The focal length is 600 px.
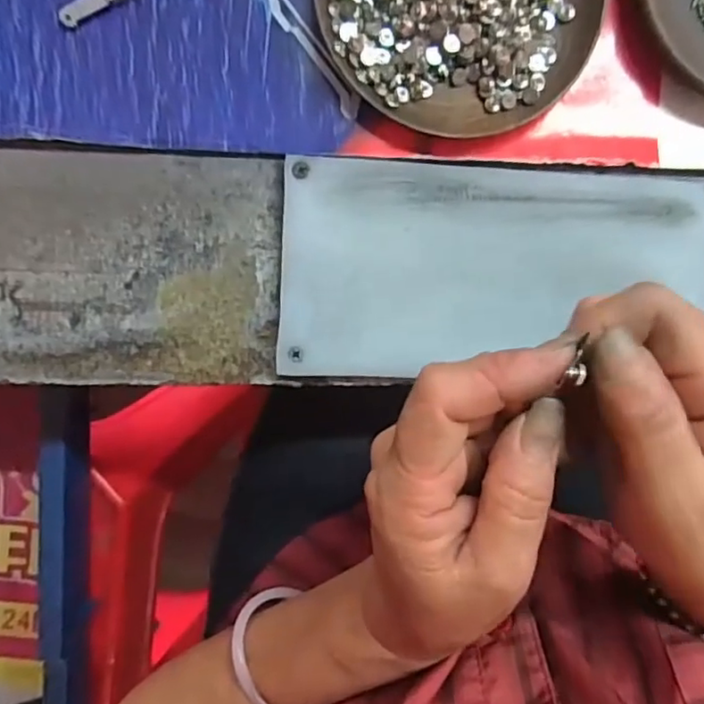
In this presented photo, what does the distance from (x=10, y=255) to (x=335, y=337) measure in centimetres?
14.2

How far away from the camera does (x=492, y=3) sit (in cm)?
23.2

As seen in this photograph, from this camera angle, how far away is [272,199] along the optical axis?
0.268 metres

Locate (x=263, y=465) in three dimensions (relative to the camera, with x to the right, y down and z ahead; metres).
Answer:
(-0.057, 0.077, 0.416)

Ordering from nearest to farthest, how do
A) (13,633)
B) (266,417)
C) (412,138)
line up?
(412,138), (266,417), (13,633)

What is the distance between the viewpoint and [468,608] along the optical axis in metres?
0.188

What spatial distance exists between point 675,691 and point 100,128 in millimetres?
319

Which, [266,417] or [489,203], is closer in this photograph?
[489,203]

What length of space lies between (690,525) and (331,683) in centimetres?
15.5

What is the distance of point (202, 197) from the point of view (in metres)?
0.269

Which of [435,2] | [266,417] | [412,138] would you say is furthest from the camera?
[266,417]

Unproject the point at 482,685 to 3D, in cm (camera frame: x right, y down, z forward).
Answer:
(5.4, 13.6, 23.7)

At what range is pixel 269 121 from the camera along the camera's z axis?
0.857ft

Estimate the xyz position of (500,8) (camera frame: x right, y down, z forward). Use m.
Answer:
(0.060, -0.137, 0.233)

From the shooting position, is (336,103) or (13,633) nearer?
(336,103)

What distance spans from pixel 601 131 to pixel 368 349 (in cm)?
14.3

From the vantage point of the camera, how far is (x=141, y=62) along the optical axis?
26.3cm

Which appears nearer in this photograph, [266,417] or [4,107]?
[4,107]

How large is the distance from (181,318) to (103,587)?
0.297 metres

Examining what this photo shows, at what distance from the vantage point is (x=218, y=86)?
26.2 cm

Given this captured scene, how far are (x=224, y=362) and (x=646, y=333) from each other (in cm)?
17.9

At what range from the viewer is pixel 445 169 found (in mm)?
257

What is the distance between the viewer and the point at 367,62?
0.244 metres
